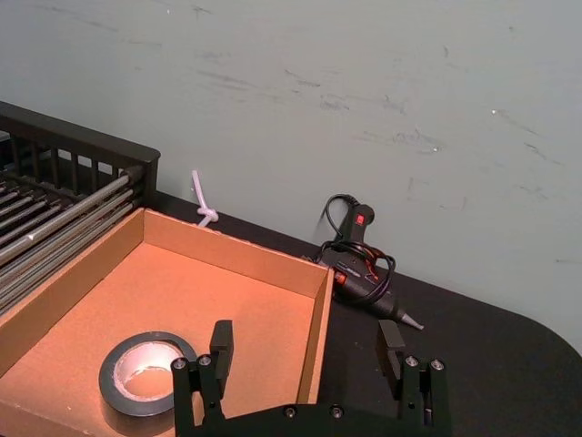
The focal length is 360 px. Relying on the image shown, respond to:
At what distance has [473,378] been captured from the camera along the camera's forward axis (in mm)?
319

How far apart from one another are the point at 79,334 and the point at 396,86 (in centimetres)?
34.9

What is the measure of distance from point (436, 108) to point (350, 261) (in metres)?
0.173

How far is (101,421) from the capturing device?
0.712 feet

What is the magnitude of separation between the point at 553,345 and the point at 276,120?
387 millimetres

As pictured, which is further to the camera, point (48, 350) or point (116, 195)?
point (116, 195)

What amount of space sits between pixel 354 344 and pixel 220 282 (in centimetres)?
13.7

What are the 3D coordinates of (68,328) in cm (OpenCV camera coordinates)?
(-16.7, 7.7, 26.4)

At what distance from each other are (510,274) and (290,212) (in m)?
0.269

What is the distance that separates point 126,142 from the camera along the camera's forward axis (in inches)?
14.03

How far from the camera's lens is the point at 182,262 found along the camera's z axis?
0.355 metres

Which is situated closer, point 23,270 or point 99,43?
point 23,270

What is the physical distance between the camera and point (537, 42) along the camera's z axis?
31.0cm

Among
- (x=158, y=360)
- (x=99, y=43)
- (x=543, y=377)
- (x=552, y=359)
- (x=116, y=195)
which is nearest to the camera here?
(x=158, y=360)

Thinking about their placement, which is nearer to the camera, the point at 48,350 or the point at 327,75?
the point at 48,350

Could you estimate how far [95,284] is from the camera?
30.3cm

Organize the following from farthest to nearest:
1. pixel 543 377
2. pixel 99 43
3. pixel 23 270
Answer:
pixel 99 43 → pixel 543 377 → pixel 23 270

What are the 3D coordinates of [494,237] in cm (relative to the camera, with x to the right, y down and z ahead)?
(22.5, 1.5, 39.9)

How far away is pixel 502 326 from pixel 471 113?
23.2cm

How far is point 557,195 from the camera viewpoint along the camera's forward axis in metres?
0.365

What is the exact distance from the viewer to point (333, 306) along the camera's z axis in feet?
1.165

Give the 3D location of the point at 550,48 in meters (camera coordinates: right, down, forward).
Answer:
(0.225, -0.153, 0.310)

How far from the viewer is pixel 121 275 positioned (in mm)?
321
